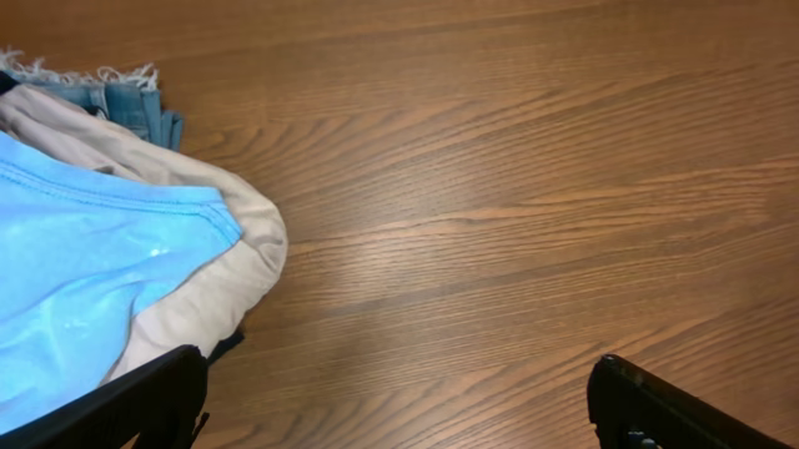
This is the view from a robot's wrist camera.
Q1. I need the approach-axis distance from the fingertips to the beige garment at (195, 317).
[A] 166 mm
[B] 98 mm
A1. [A]

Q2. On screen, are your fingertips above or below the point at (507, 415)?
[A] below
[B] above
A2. [B]

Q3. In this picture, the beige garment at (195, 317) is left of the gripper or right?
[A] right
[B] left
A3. [B]

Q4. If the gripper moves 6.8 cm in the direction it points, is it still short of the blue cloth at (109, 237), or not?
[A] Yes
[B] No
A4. [A]

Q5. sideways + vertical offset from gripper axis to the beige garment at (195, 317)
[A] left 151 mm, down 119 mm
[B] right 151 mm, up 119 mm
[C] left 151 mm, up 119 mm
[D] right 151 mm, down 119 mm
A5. [A]

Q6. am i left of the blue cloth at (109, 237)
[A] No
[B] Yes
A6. [A]

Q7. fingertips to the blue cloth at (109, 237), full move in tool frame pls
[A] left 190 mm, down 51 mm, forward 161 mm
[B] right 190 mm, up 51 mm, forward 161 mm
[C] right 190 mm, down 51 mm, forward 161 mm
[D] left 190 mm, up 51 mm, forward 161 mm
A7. [A]

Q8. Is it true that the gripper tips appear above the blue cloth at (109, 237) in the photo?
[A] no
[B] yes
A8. [A]

